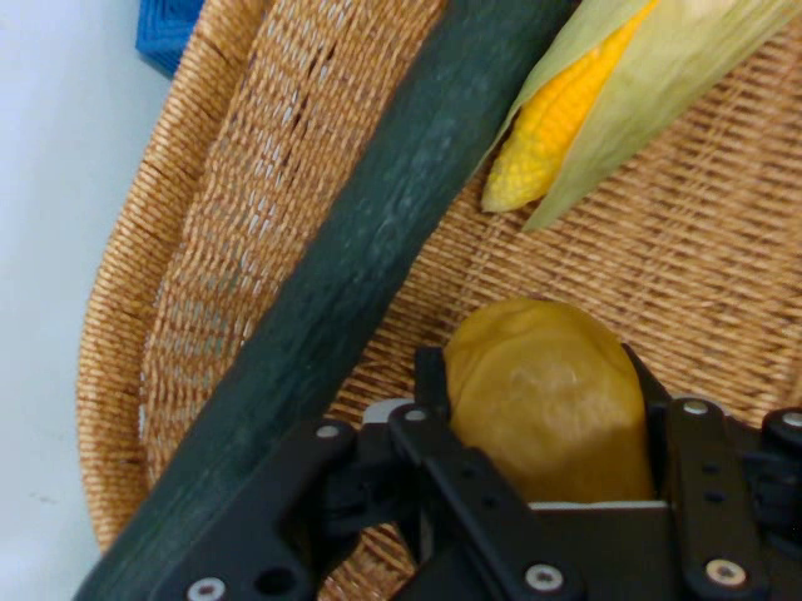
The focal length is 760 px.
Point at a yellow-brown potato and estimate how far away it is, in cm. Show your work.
Location: (548, 398)
Edges: (450, 410), (641, 393)
Size in pixels = √((641 − 450)² + (410 − 393)²) = 192 px
True size ≈ 4.0 cm
Depth = focal length × true size ÷ size in pixels = 760 × 4.0 ÷ 192 = 15.8 cm
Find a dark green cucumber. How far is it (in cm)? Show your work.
Location: (364, 274)
Edges: (288, 278), (373, 331)
Size in pixels = √((373 − 288)² + (331 − 278)²) = 100 px
True size ≈ 3.3 cm
Depth = focal length × true size ÷ size in pixels = 760 × 3.3 ÷ 100 = 25.1 cm
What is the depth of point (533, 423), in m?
0.152
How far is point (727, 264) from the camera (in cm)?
26.6
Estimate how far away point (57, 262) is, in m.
0.445
